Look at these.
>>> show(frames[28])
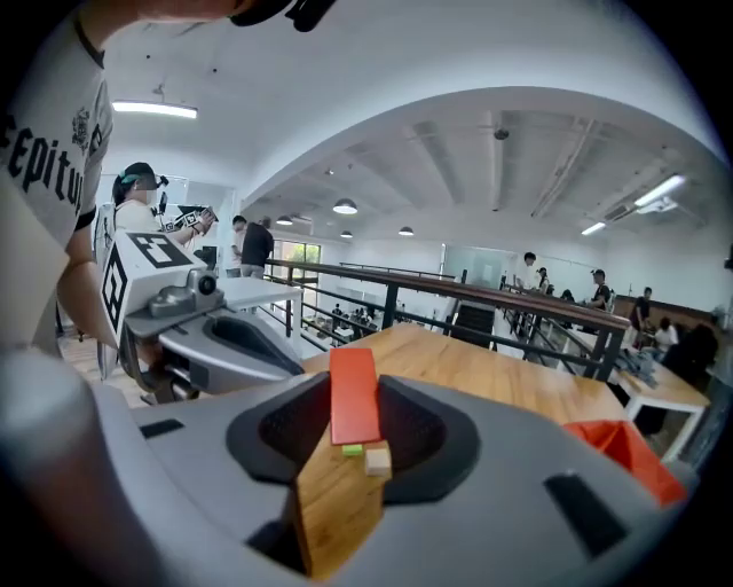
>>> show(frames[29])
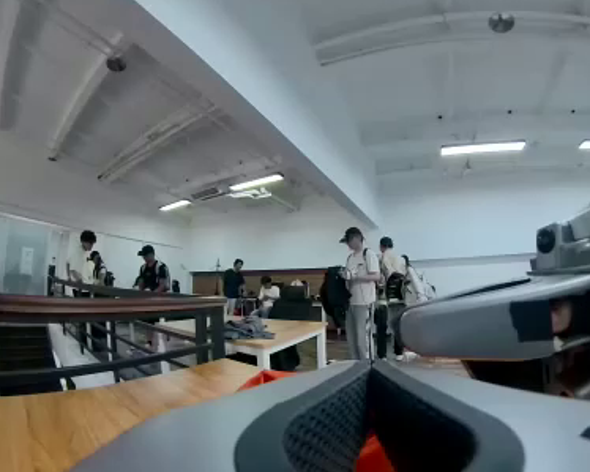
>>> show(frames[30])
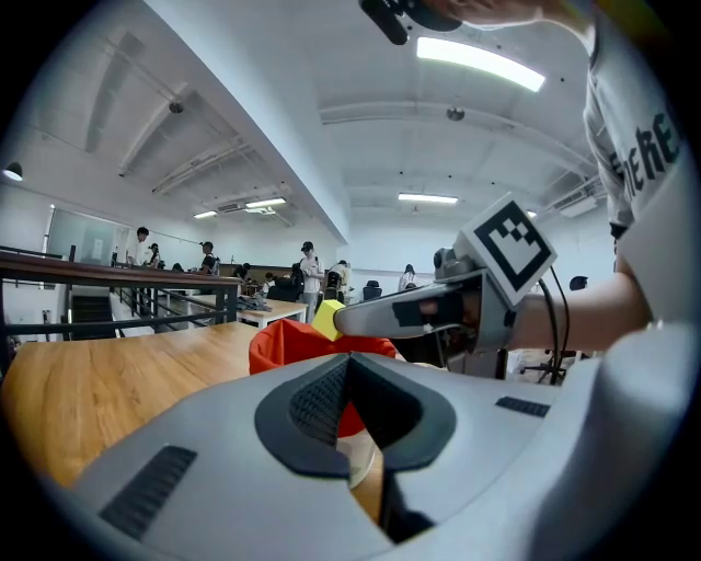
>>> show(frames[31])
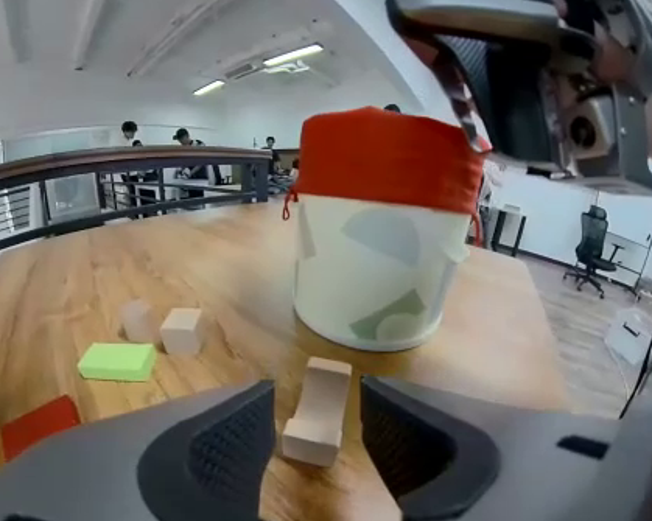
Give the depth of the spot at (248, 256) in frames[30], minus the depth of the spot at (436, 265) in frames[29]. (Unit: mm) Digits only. 994
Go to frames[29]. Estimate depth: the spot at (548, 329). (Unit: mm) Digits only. 58
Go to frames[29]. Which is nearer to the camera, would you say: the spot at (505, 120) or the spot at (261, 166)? spot at (505, 120)
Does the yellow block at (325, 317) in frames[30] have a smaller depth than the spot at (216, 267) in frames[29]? yes
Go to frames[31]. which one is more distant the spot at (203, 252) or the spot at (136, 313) spot at (203, 252)
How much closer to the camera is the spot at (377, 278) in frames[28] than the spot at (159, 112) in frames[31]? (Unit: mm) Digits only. 3080
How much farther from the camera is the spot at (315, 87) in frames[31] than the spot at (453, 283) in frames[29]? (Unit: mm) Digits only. 714
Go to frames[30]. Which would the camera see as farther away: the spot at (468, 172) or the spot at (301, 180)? spot at (468, 172)
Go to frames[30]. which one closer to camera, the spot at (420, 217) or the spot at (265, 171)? spot at (265, 171)
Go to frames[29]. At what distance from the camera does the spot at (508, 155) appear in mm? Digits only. 3013
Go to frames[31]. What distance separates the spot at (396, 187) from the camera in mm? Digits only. 154
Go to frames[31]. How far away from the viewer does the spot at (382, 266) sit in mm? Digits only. 178
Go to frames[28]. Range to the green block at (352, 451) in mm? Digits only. 210
